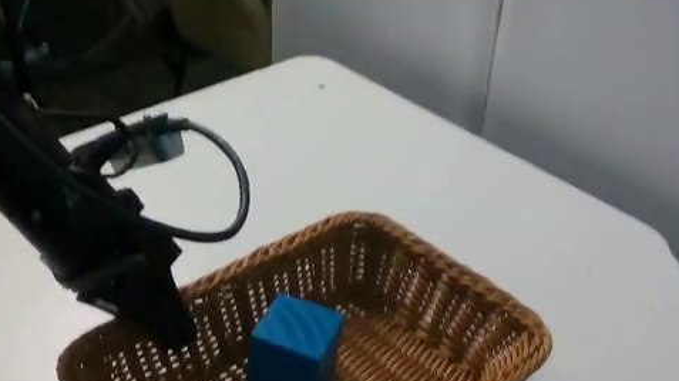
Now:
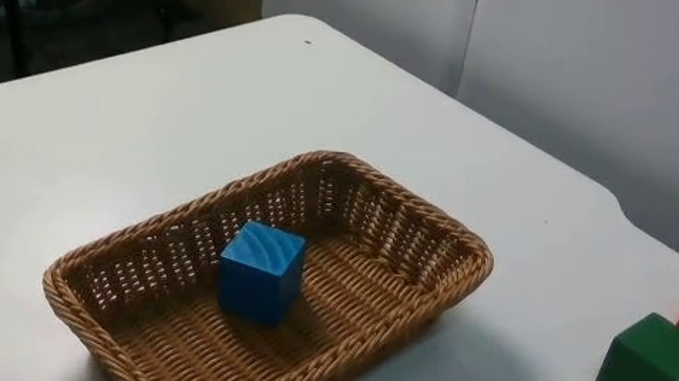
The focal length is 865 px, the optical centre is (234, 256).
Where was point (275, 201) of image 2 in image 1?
[304, 268]
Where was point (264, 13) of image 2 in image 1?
[274, 56]
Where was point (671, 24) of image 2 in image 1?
out of view
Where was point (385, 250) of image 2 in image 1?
[424, 323]
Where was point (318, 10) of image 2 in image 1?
[330, 50]
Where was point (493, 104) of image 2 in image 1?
[523, 140]
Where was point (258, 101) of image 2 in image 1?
[275, 156]
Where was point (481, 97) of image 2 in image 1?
[510, 133]
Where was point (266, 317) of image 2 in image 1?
out of view
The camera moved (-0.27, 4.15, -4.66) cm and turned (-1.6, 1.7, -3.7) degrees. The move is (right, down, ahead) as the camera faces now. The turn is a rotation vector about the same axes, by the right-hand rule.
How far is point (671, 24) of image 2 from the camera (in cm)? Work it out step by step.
Match in image 1: out of view, so can't triangulate
Depth ≈ 79.8 cm
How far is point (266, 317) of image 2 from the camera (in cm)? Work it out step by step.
Match in image 1: out of view, so can't triangulate
Depth ≈ 65.2 cm
